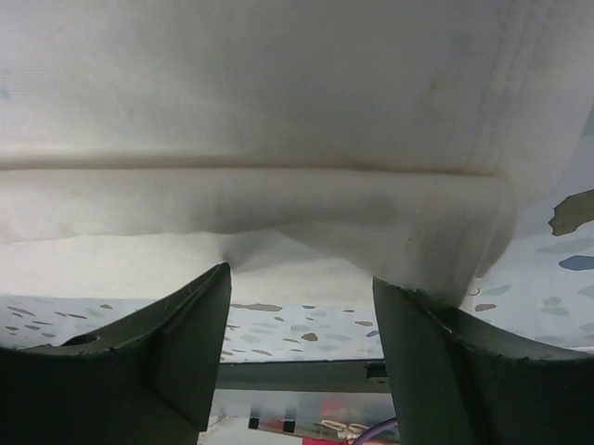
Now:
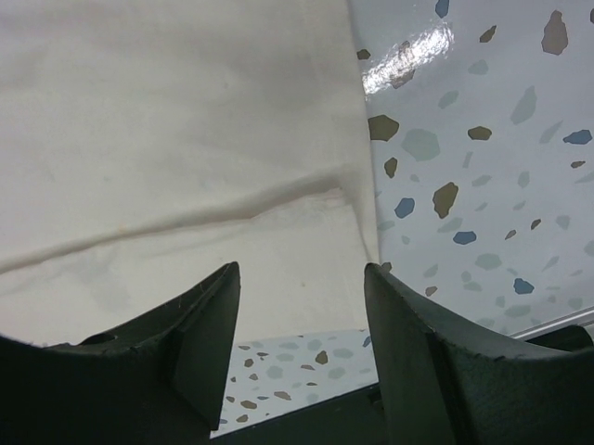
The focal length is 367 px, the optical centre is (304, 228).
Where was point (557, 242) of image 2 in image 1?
out of view
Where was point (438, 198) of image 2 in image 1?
[568, 207]
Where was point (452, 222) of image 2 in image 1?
[573, 243]
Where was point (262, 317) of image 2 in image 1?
hidden
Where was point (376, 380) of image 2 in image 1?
[378, 357]
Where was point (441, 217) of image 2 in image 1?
[556, 234]
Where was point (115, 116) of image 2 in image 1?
out of view
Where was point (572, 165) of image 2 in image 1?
out of view
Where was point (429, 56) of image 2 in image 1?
out of view
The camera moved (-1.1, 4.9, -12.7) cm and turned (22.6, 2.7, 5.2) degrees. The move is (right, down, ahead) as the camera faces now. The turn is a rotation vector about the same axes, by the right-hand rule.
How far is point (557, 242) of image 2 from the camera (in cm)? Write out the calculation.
Same point in image 1: out of view, so can't triangulate
Depth: about 25.3 cm
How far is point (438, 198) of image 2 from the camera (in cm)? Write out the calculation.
Same point in image 1: (568, 207)
Lens distortion: small
Without the rotation = (568, 207) rotated by (-22.6, -2.7, -5.2) degrees = (557, 330)
Disparity in y = 330 - 198 = 132 px
Pixels from centre = 330 - 228 = 102 px
Depth = (focal length * move down - pixels from centre * move ahead) / disparity = (367 * 4.9 - 102 * (-12.7)) / 132 = (1798.3 - (-1295.4)) / 132 = 3093.7 / 132 = 23.4 cm
